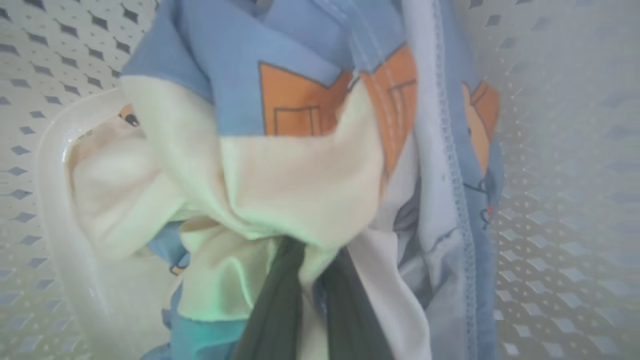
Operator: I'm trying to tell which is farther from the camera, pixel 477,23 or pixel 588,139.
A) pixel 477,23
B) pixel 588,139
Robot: B) pixel 588,139
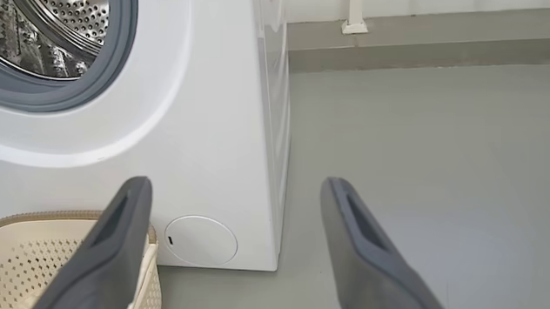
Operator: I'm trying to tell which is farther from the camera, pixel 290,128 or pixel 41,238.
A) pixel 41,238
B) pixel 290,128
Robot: B) pixel 290,128
